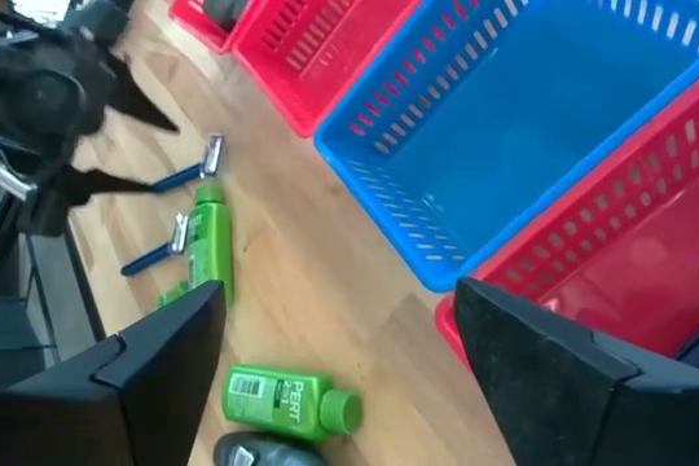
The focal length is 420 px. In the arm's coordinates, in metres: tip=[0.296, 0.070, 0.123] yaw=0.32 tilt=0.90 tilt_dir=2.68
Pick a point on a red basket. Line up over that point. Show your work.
Red basket: at (615, 259)
Spot straight below the gripper: (509, 314)
Gap right in the picture: about 0.045 m
Gap up in the picture: about 0.022 m
Picture right, in the arm's axes = (cos(yaw), sin(yaw)) = (cos(0.32), sin(0.32)) = (0.949, 0.315)
Picture up, in the arm's axes = (-sin(yaw), cos(yaw)) = (-0.315, 0.949)
Move = gap right * picture right + gap up * picture up = 0.045 * (0.949, 0.315) + 0.022 * (-0.315, 0.949) = (0.036, 0.035) m
Goal = tip + move = (0.296, 0.070) + (0.036, 0.035) = (0.332, 0.105) m
Distance to move = sqrt(0.036^2 + 0.035^2) = 0.050 m
Already lined up (within 0.02 m)? 0.050 >= 0.02, so no
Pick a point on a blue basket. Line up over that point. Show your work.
Blue basket: at (509, 88)
Spot straight below the gripper: (509, 314)
Gap right in the picture: about 0.012 m
Gap up in the picture: about 0.118 m
Picture right, in the arm's axes = (cos(yaw), sin(yaw)) = (cos(0.32), sin(0.32)) = (0.949, 0.315)
Picture up, in the arm's axes = (-sin(yaw), cos(yaw)) = (-0.315, 0.949)
Move = gap right * picture right + gap up * picture up = 0.012 * (0.949, 0.315) + 0.118 * (-0.315, 0.949) = (-0.026, 0.116) m
Goal = tip + move = (0.296, 0.070) + (-0.026, 0.116) = (0.270, 0.186) m
Distance to move = sqrt((-0.026)^2 + 0.116^2) = 0.119 m
Already lined up (within 0.02 m)? 0.119 >= 0.02, so no
